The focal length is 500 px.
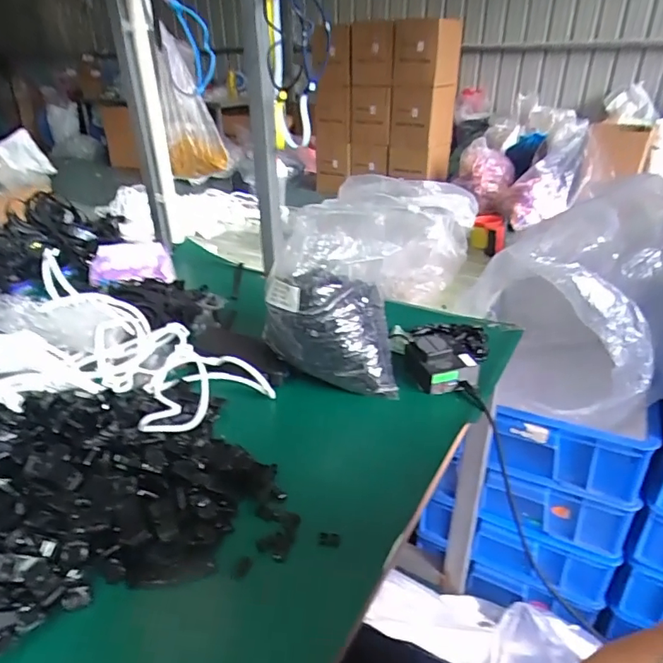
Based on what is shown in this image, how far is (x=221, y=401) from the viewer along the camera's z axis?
0.625 metres

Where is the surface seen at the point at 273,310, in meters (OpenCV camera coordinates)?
(-0.070, -0.025, 0.614)

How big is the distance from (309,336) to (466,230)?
0.733 meters

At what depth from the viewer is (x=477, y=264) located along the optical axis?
1.222m

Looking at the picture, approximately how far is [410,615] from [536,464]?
350 millimetres

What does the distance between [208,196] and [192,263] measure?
68.3 centimetres

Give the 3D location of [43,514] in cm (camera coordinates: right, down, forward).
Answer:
(-25.5, 16.2, 44.7)

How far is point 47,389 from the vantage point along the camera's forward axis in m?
0.608

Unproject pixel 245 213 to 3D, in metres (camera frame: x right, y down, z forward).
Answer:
(-0.289, -0.396, 1.690)

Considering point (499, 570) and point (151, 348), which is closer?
point (151, 348)

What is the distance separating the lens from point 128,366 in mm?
661

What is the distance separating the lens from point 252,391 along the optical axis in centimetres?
64.8

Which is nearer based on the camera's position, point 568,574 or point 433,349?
point 433,349

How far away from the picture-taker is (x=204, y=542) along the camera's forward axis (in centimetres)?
43.4

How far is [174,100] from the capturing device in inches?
39.35

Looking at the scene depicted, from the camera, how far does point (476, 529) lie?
105.3cm

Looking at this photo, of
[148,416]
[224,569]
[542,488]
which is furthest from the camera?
[542,488]

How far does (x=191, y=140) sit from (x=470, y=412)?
79.1 centimetres

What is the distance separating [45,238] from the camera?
1.034 meters

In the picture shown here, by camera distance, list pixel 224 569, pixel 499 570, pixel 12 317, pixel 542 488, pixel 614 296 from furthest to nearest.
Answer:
pixel 499 570
pixel 542 488
pixel 614 296
pixel 12 317
pixel 224 569

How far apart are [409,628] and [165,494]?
56.6 centimetres

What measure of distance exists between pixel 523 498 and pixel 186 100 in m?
1.034

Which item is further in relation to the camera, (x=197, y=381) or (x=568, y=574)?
(x=568, y=574)
